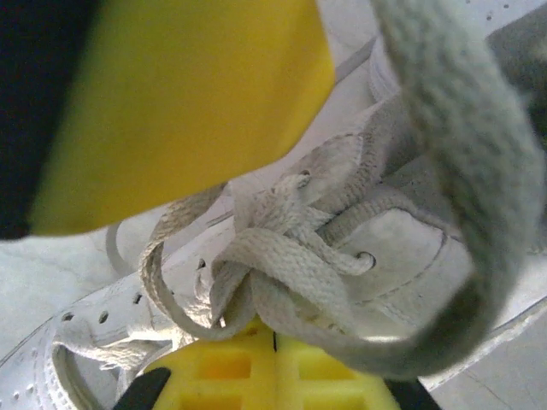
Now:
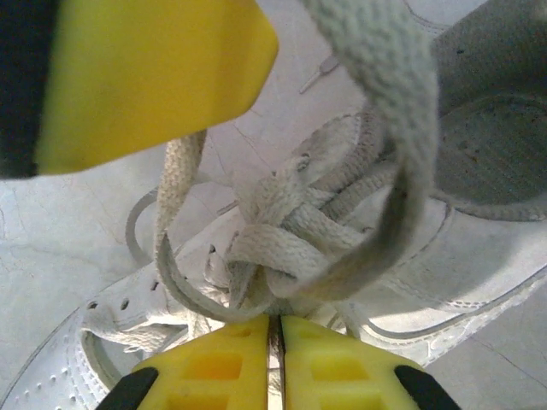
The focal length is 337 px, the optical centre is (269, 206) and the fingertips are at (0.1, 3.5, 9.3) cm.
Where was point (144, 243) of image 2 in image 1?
[125, 252]
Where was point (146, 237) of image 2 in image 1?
[129, 246]
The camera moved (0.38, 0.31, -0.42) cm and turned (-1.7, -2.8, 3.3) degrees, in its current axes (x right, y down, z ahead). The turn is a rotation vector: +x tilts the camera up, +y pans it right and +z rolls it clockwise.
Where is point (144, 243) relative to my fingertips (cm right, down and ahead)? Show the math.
Same point in image 1: (125, 252)
Lens distortion: small
Without the rotation = (125, 252) rotated by (1.7, 2.8, -3.3) degrees = (147, 249)
Disparity in y = 249 - 243 = 6 px, too small to triangulate
Depth ≈ 20.0 cm
Right of the camera = (x - centre x) × depth / focal length = (144 - 269) × 20.0 / 337 = -7.4 cm
Down from the camera = (y - centre y) × depth / focal length = (243 - 206) × 20.0 / 337 = 2.2 cm
From the fingertips = (right, down, depth) - fingertips = (-7.4, 2.2, 20.0) - (0.1, 3.5, 9.3) = (-7.5, -1.3, 10.7) cm
Between the fingers? no
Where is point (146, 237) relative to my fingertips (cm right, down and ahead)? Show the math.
Same point in image 1: (129, 246)
Lens distortion: small
Without the rotation = (129, 246) rotated by (1.7, 2.8, -3.3) degrees = (151, 243)
Disparity in y = 243 - 237 = 6 px, too small to triangulate
Depth ≈ 20.2 cm
Right of the camera = (x - centre x) × depth / focal length = (146 - 269) × 20.2 / 337 = -7.4 cm
Down from the camera = (y - centre y) × depth / focal length = (237 - 206) × 20.2 / 337 = 1.9 cm
From the fingertips = (right, down, depth) - fingertips = (-7.4, 1.9, 20.2) - (0.1, 3.5, 9.3) = (-7.5, -1.6, 10.9) cm
Between the fingers? no
